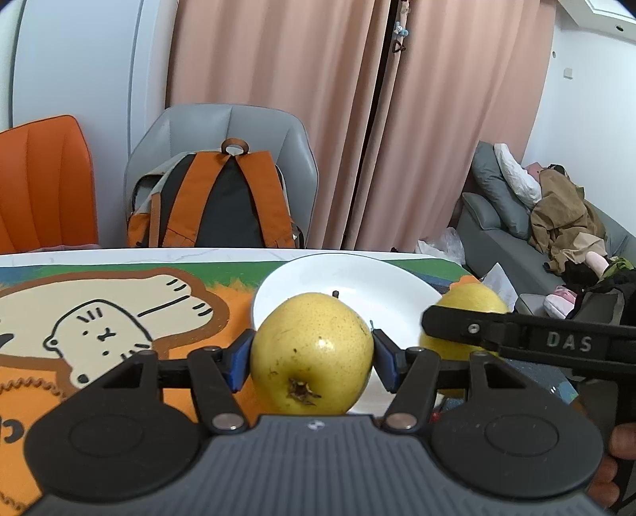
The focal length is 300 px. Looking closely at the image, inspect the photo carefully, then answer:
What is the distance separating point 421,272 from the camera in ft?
1.373

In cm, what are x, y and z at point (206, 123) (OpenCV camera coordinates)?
(-27.2, -35.3, 64.6)

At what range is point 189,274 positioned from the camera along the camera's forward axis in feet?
1.055

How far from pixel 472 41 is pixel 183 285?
189.9 centimetres

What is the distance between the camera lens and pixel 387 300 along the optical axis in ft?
1.049

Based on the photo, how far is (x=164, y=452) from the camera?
4.5 centimetres

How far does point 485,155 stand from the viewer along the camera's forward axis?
1720 mm

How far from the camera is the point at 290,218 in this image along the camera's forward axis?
63.5 centimetres

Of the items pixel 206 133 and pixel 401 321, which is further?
pixel 206 133

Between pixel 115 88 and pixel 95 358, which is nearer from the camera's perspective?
pixel 95 358

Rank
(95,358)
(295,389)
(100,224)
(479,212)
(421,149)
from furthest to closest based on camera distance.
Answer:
(479,212), (421,149), (100,224), (95,358), (295,389)

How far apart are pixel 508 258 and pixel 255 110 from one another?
1535mm

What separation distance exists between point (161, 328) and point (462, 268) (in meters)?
0.443

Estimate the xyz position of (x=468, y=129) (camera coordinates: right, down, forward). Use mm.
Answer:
(967, -851, 1545)

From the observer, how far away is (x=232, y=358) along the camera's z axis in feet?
0.346

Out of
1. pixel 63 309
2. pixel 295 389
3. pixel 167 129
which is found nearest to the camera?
pixel 295 389

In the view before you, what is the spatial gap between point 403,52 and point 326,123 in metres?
0.564

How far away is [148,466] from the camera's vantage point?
1.58 inches

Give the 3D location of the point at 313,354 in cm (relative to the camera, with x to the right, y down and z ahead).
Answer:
(-0.1, 3.4, 10.8)

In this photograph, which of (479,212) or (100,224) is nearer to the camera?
(100,224)

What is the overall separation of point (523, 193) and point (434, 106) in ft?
2.721

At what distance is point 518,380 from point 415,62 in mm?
1610

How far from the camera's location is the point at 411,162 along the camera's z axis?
154.1 centimetres
